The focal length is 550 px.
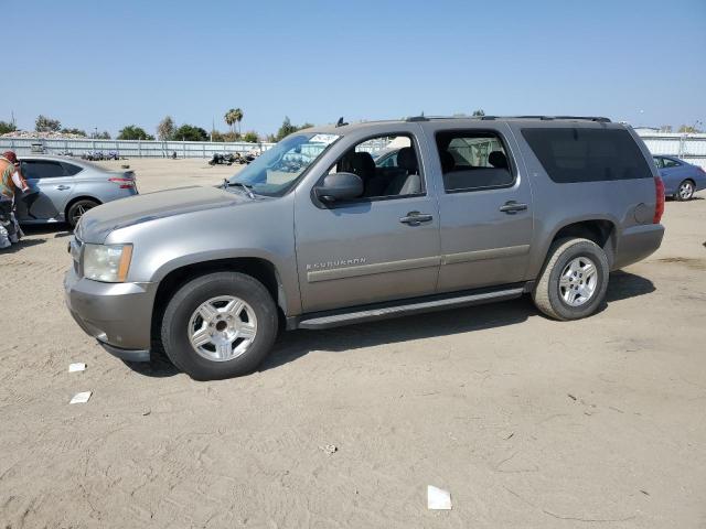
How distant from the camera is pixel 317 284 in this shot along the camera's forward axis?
14.0 ft

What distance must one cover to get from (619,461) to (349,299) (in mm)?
2191

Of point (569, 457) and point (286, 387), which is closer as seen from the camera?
point (569, 457)

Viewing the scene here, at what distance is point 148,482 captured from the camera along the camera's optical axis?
9.61 ft

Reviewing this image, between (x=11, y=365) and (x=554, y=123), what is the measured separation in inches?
206

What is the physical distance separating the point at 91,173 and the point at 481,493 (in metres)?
9.92

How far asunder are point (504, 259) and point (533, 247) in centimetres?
33

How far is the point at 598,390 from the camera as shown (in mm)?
3961

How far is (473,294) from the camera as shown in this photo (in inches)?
194

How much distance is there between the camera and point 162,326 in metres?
3.96

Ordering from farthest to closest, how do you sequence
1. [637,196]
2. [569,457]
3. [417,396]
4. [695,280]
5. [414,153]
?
[695,280]
[637,196]
[414,153]
[417,396]
[569,457]

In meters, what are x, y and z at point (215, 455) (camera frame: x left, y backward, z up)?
(0.79, -3.17, -1.09)

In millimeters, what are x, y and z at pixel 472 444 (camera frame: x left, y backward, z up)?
(-704, -3262, -1062)

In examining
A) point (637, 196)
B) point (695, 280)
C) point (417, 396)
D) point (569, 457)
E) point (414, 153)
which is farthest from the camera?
point (695, 280)

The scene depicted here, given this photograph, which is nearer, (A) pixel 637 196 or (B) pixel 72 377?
(B) pixel 72 377

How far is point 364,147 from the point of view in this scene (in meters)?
4.79

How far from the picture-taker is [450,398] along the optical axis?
3832mm

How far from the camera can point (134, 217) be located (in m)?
4.06

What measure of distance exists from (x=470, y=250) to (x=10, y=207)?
26.6ft

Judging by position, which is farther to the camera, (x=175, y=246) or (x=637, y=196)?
(x=637, y=196)

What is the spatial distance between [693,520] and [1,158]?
10652 millimetres

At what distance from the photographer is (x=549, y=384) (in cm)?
406

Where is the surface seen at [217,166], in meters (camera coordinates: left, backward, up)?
(11.06, -45.34, 7.99)
